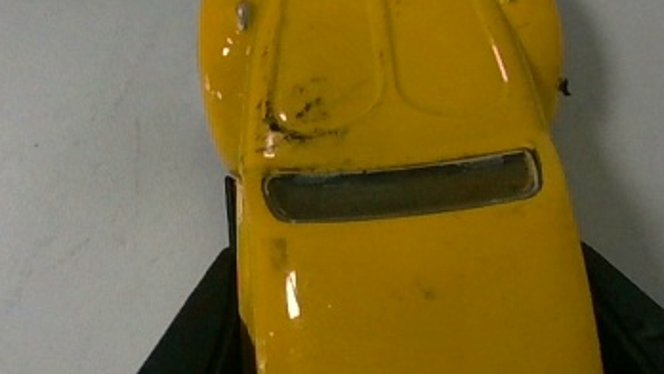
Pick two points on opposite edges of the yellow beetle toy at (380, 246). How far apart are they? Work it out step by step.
Actual size ≈ 3.6 cm
Endpoints: (239, 259), (576, 228)
Size in the image = √((576 - 239)² + (259 - 228)²) = 338 px
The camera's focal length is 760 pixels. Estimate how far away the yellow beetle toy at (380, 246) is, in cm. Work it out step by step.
Depth = focal length · actual size / size in the image = 760 · 3.6 / 338 = 8.1 cm
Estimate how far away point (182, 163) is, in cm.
11.4
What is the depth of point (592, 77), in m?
0.12
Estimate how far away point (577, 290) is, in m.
0.08
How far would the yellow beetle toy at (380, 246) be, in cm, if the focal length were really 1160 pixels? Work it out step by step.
Depth = focal length · actual size / size in the image = 1160 · 3.6 / 338 = 12.4 cm
